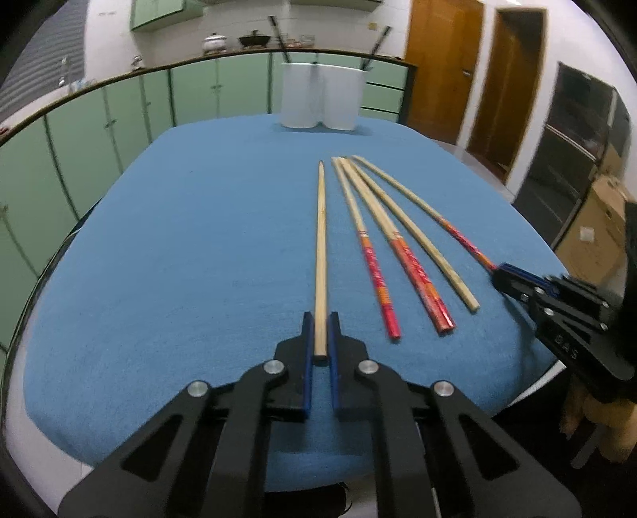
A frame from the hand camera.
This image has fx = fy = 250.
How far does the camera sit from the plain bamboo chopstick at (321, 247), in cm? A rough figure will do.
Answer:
The camera is 17 cm from the plain bamboo chopstick at (321, 247).
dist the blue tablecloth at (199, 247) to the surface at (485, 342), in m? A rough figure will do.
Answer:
roughly 0.21 m
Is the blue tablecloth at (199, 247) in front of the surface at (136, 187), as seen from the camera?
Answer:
yep
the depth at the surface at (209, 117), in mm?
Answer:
Somewhere near 1743 mm.
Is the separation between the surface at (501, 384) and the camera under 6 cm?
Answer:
nope
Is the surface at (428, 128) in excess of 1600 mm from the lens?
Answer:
yep
